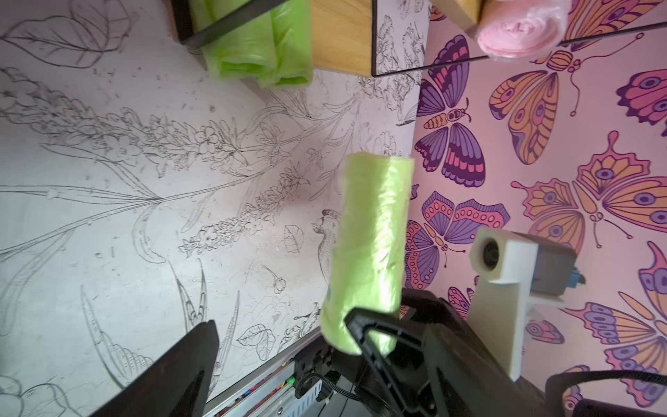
Out of the spot at (342, 295) and the spot at (254, 357), which is closer in?
Answer:
the spot at (342, 295)
Out of the spot at (54, 138) and the spot at (542, 370), which is closer in?
Answer:
the spot at (54, 138)
Out of the spot at (234, 117) and the spot at (372, 65), which is closer in?
Answer:
the spot at (234, 117)
Please give distance of the spot at (236, 293) from the spot at (342, 295).
Answer:
15.4 cm
Depth estimate for the spot at (236, 293), please.
Answer:
26.1 cm
The spot at (54, 138) to the spot at (372, 65), how far?
Answer:
37.2 cm
Between the spot at (254, 357) and the spot at (234, 117), how far is it?
Answer:
26.9 cm
